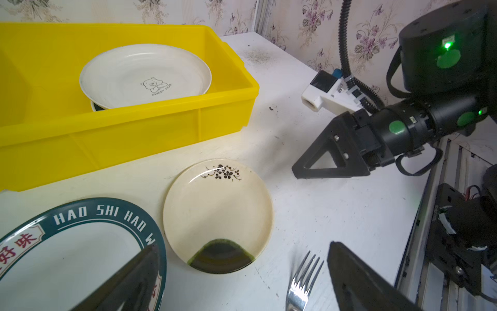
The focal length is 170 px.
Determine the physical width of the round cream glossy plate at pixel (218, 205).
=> Approximately 0.15 m
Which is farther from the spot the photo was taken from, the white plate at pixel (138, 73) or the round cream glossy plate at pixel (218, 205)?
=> The white plate
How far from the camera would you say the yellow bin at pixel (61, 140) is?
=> Approximately 0.20 m
